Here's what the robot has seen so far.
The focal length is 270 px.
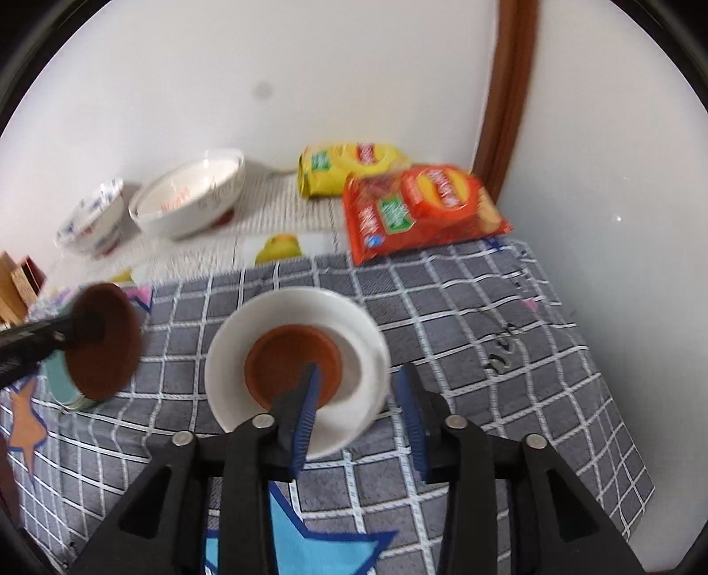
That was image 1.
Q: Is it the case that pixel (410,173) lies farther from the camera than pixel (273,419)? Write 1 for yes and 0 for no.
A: 1
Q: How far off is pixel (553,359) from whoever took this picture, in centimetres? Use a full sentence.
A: Seen from the camera, pixel (553,359) lies at a depth of 21.3 cm.
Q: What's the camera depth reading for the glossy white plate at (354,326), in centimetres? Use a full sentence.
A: The camera sees the glossy white plate at (354,326) at a depth of 19.2 cm.
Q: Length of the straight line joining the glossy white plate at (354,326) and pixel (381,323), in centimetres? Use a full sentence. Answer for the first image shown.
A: Taking depth into account, the glossy white plate at (354,326) and pixel (381,323) are 5.8 cm apart.
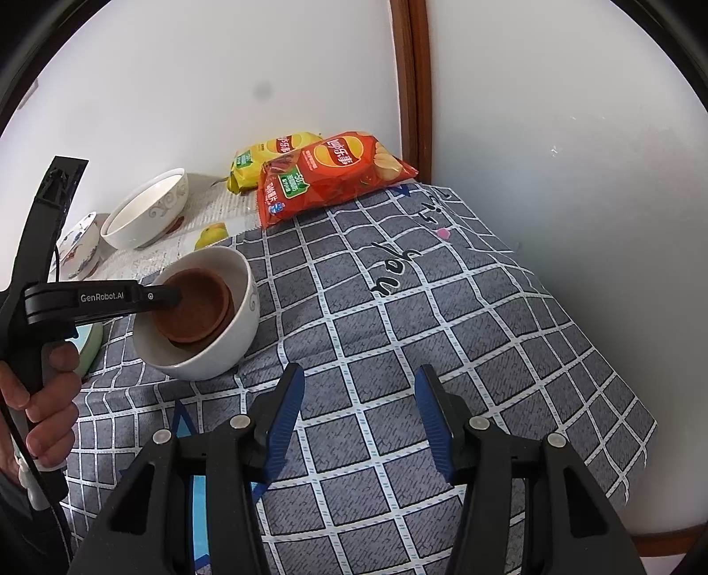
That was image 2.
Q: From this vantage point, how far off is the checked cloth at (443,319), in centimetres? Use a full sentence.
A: Relative to the camera, the checked cloth at (443,319) sits at a depth of 21.6 cm.
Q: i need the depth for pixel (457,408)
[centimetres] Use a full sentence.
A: The depth of pixel (457,408) is 8.3 cm.
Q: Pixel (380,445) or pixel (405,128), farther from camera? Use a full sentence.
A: Of pixel (380,445) and pixel (405,128), the one with the larger depth is pixel (405,128).
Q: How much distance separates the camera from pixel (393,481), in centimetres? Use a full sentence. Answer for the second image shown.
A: From where the picture was taken, pixel (393,481) is about 14.6 cm away.
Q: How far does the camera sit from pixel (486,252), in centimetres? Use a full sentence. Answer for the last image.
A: Judging by eye, pixel (486,252) is 26.0 cm from the camera.
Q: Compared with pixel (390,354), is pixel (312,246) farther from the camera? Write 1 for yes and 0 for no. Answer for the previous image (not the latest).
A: 1
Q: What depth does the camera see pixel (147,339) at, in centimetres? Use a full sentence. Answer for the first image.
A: Pixel (147,339) lies at roughly 22.9 cm from the camera.
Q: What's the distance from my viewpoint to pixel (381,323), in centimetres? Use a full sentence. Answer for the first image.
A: The distance from the camera to pixel (381,323) comes out to 24.5 cm.
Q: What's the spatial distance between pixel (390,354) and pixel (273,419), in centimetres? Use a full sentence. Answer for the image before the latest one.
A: A string stretched from pixel (390,354) to pixel (273,419) would measure 16.2 cm.
